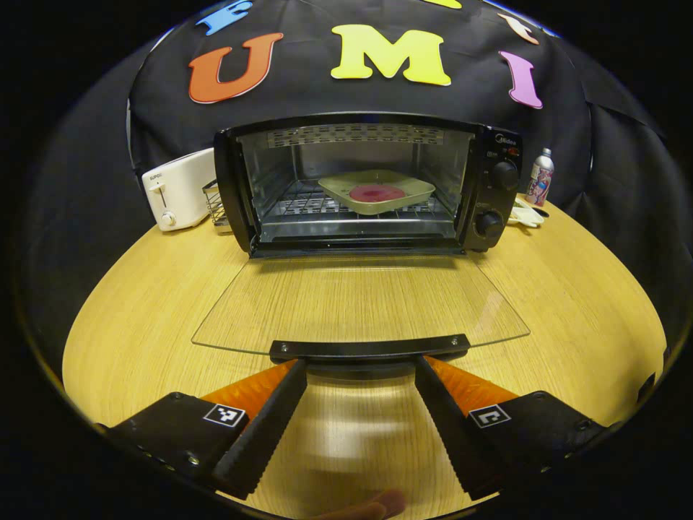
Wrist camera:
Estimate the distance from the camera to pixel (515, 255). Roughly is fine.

268 millimetres

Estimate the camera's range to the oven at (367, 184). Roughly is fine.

326 millimetres

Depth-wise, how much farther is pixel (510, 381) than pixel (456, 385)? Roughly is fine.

38 millimetres

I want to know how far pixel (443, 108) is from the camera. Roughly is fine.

433 millimetres

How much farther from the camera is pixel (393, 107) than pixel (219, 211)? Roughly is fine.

84 millimetres

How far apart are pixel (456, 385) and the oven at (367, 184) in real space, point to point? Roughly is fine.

309 millimetres

